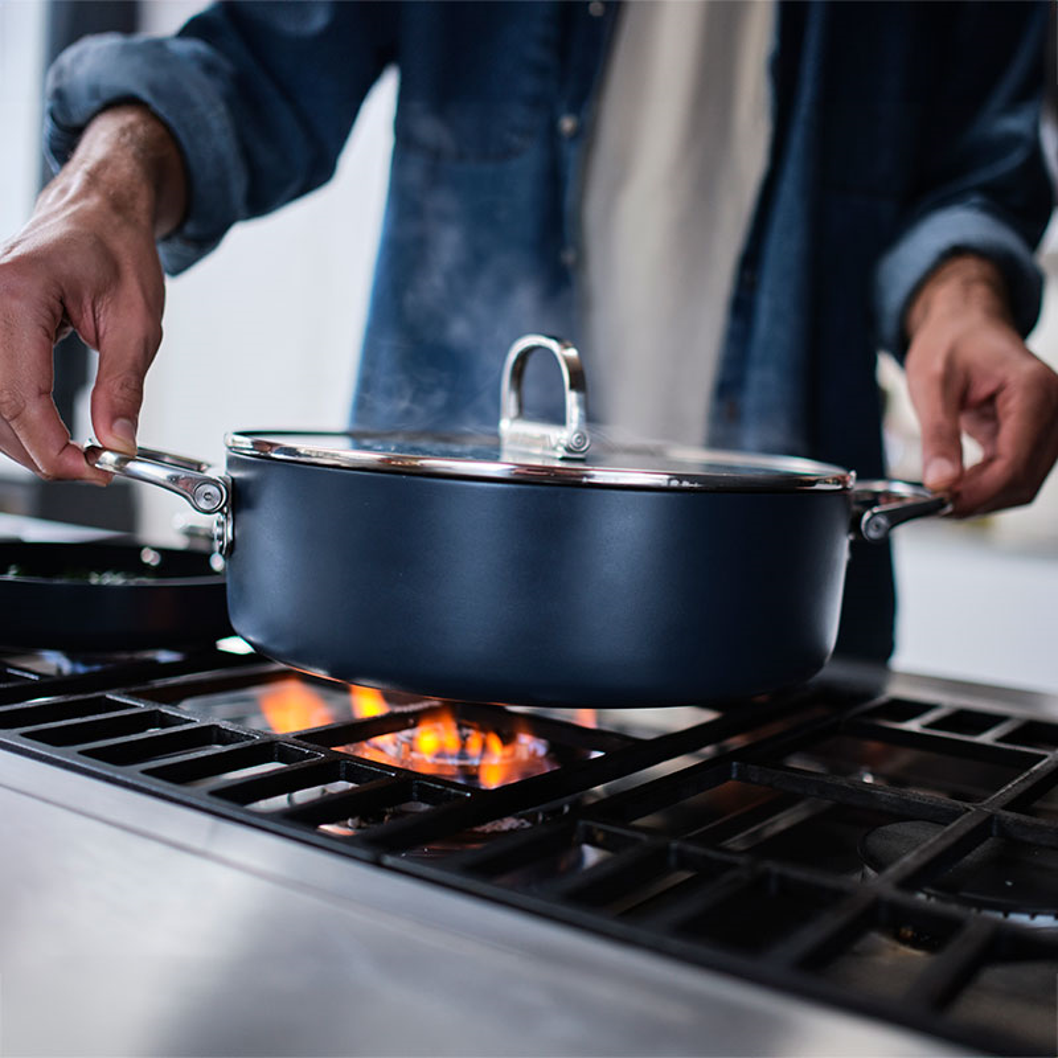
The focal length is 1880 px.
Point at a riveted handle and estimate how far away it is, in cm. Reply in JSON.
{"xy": [173, 482], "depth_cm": 84.9}
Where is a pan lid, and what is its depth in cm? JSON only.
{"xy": [542, 446], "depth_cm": 90.6}
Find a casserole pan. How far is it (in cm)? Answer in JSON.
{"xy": [530, 553], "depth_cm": 76.7}
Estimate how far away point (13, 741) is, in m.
0.783
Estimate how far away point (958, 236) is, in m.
1.242
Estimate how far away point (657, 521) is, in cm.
77.5
